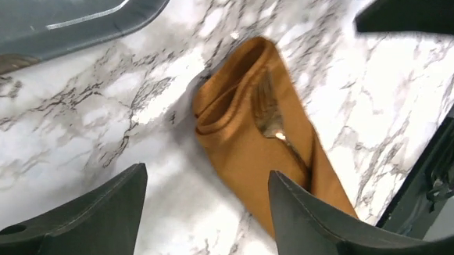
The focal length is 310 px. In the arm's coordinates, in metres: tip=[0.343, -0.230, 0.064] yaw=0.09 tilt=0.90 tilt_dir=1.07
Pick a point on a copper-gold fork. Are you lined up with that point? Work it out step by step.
Copper-gold fork: at (268, 119)
Where the gripper would land if lowered straight down: (164, 159)
Offset right in the picture ≈ 0.070 m
Offset up in the picture ≈ 0.022 m
Picture right, in the arm's axes = (cos(yaw), sin(yaw)) = (cos(0.09), sin(0.09)) = (0.996, 0.090)
Picture up, in the arm's axes = (-sin(yaw), cos(yaw)) = (-0.090, 0.996)
Move = offset right × picture right + offset up × picture up = 0.070 × (0.996, 0.090) + 0.022 × (-0.090, 0.996) = (0.068, 0.028) m
Target = tip + move = (0.343, -0.230) + (0.068, 0.028) = (0.411, -0.202) m
Length of the move = √(0.068² + 0.028²) = 0.074 m
Lined up (within 0.02 m)? 0.074 ≥ 0.02, so no
